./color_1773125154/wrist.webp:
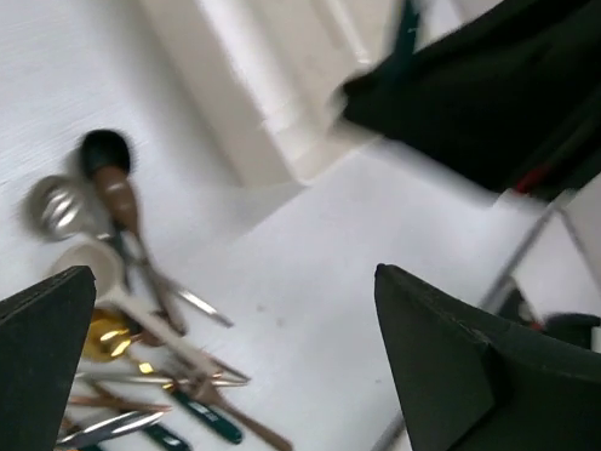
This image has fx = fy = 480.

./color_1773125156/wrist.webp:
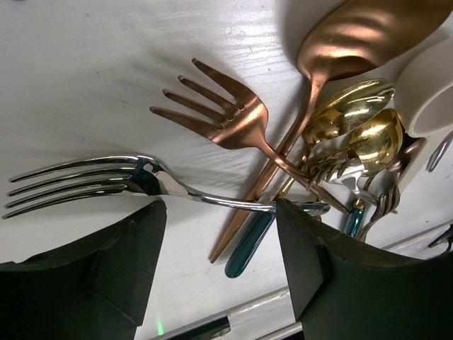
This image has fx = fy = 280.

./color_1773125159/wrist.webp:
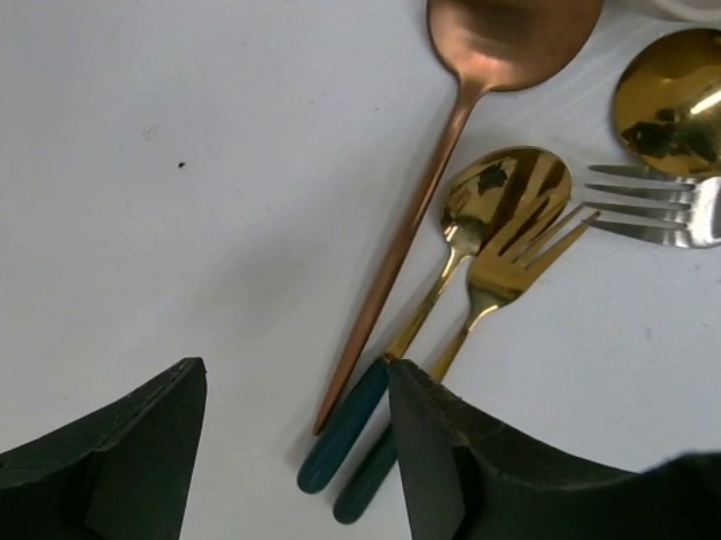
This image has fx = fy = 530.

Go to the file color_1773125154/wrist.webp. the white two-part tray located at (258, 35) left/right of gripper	right
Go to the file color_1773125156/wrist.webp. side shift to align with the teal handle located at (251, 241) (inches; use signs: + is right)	1
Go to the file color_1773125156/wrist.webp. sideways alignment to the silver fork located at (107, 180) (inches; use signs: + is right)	-2
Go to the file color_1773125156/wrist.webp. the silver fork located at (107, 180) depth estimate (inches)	5
